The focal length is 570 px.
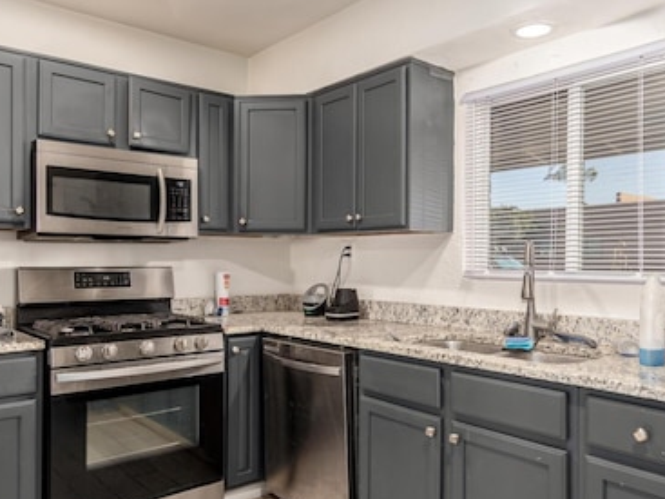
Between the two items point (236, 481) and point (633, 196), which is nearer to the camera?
point (633, 196)

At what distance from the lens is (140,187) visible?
3000mm

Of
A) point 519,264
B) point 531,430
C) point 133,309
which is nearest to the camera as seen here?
point 531,430

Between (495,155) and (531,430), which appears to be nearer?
(531,430)

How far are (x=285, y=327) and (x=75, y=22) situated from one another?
2.09m

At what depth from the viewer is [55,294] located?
9.77 ft

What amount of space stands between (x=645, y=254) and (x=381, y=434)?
1306mm

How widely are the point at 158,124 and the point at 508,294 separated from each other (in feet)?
6.75

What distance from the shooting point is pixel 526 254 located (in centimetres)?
253

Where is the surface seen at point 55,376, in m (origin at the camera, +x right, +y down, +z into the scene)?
(-1.18, 0.54, 2.39)

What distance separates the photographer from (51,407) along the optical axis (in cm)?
239

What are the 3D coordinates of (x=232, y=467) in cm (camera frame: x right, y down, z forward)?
(-53, 116, 300)

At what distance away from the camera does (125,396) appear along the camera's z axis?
259 centimetres

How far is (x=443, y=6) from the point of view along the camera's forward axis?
2.72m

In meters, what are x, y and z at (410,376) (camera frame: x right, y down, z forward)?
(0.31, 0.52, 2.31)

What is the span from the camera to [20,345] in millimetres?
2359

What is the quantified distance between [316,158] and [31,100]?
58.5 inches

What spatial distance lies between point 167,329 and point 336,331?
82cm

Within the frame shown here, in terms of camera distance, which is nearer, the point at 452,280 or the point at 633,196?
the point at 633,196

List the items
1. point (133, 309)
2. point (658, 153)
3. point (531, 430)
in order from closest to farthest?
point (531, 430) → point (658, 153) → point (133, 309)

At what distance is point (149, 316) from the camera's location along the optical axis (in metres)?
3.19

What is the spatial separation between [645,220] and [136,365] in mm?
2265

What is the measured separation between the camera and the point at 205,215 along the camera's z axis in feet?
11.0
